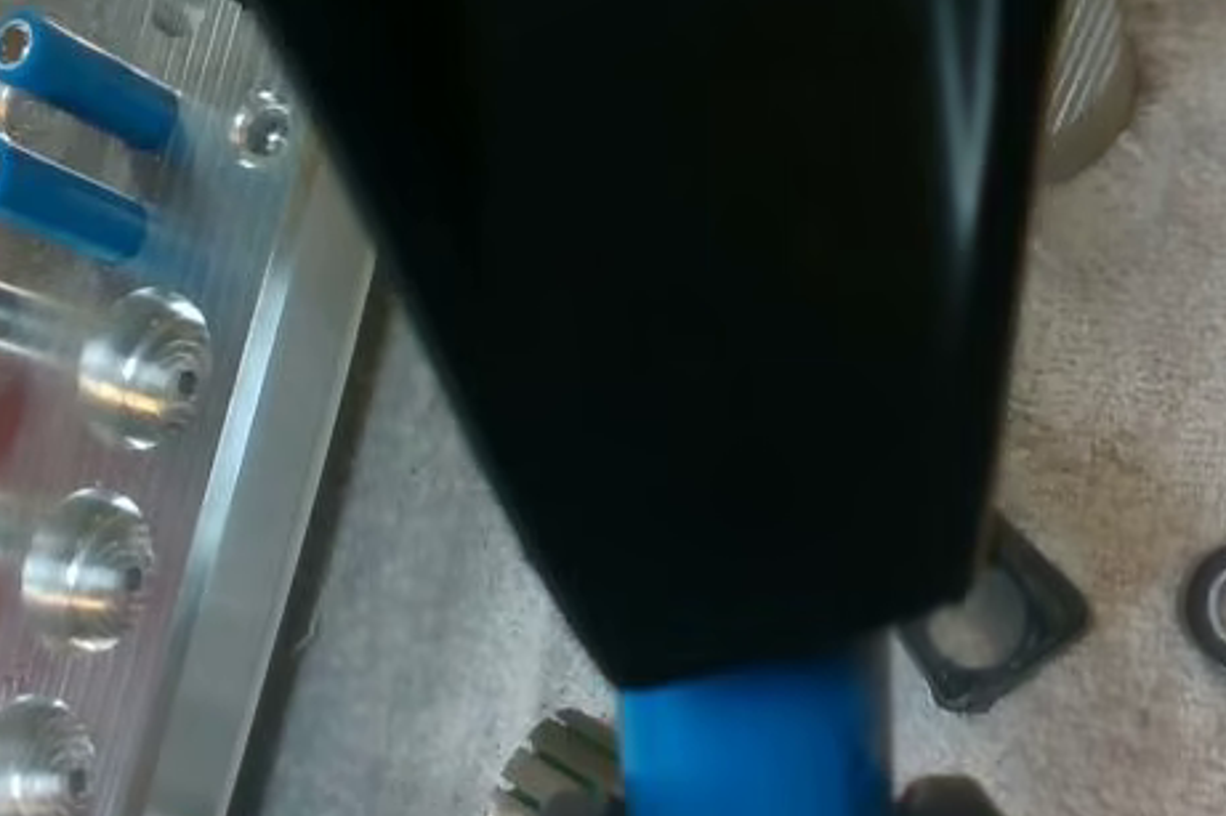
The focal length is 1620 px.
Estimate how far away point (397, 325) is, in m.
0.43
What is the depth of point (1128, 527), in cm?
35.1
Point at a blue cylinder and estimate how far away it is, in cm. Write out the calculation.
Pixel: (38, 57)
Opposite edges: (67, 114), (99, 49)
Size in pixels = sqrt((99 - 67)^2 + (114 - 49)^2) = 72 px
Actual size: about 1.7 cm
Depth = focal length * actual size / size in pixels = 1620 * 1.7 / 72 = 38.2 cm
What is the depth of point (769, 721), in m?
0.08
